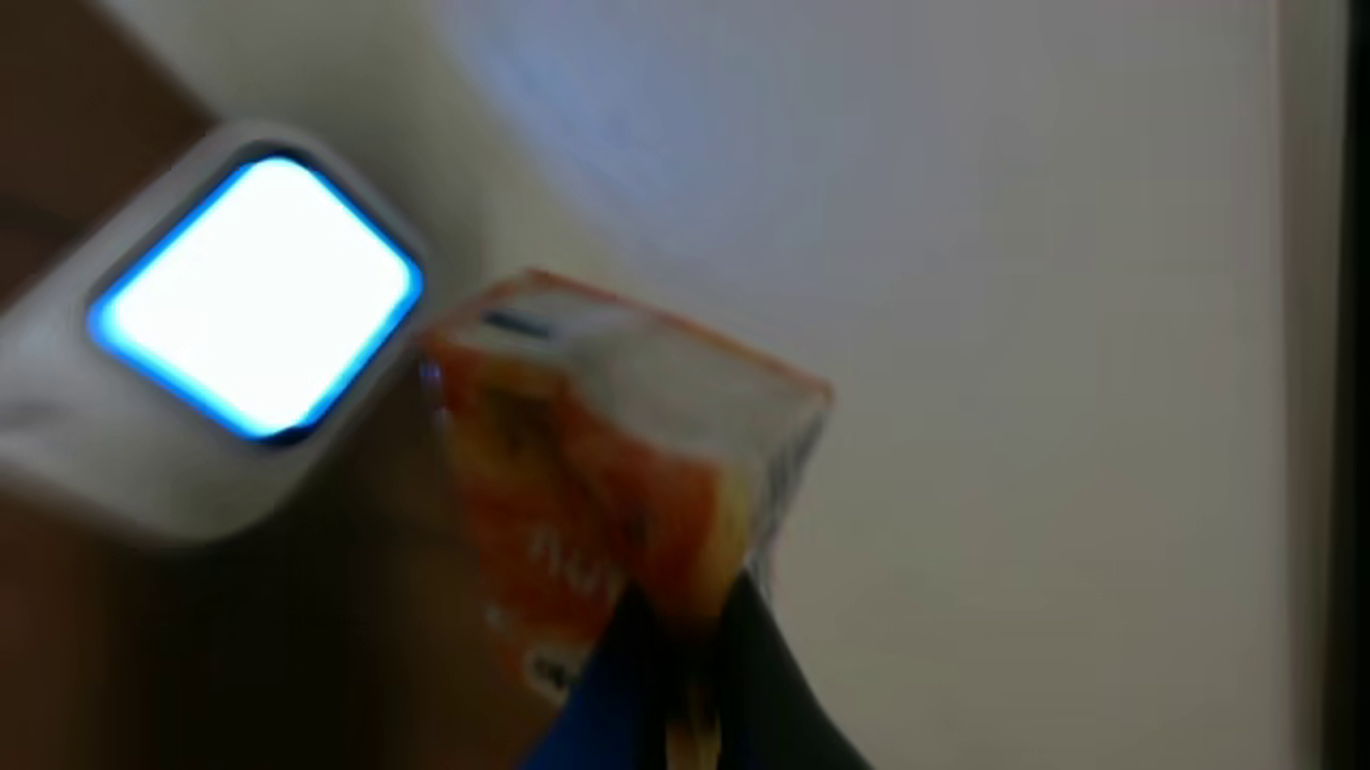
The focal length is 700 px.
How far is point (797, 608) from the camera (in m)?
0.488
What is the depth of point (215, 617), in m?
0.257
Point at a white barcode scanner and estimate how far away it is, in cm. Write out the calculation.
Pixel: (206, 339)
Edges: (52, 500), (368, 184)
Size in the image = √((368 - 52)² + (500 - 184)²) = 447 px
True size ≈ 13.6 cm
Depth = focal length × true size / size in the image = 700 × 13.6 / 447 = 21.3 cm
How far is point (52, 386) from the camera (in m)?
0.180
